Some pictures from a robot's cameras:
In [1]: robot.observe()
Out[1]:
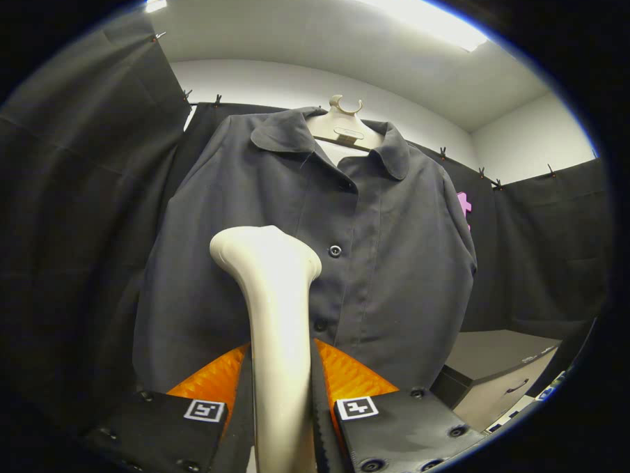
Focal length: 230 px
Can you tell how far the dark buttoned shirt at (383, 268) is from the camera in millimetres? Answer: 286
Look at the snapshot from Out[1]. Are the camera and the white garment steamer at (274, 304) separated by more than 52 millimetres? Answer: yes
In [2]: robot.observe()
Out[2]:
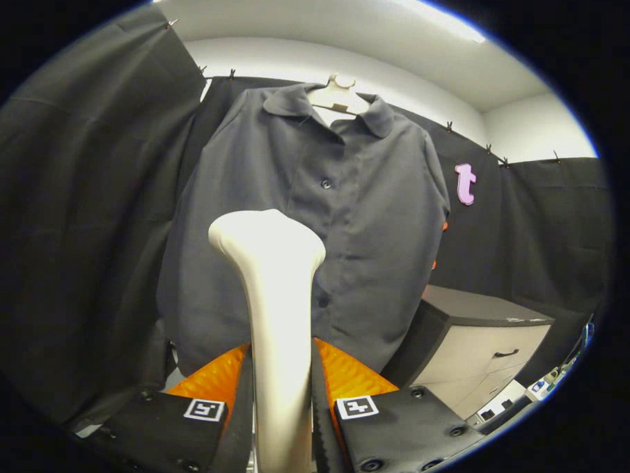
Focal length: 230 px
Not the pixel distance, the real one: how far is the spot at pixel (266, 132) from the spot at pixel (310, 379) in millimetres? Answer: 408
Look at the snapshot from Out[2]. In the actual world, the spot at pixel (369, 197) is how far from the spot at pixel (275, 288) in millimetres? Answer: 297
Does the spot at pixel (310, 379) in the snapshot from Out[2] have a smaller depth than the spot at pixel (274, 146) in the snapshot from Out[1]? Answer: yes
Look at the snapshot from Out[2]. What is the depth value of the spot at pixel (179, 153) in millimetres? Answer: 966
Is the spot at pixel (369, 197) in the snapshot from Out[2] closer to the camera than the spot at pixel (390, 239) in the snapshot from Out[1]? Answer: no
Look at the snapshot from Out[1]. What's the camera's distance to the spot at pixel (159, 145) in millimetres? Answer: 828
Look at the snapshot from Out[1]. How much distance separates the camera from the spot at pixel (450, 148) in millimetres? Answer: 2092
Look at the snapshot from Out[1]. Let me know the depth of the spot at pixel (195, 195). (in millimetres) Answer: 246
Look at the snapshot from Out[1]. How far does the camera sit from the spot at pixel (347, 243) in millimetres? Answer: 284
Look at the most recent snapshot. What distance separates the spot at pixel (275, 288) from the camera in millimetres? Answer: 125
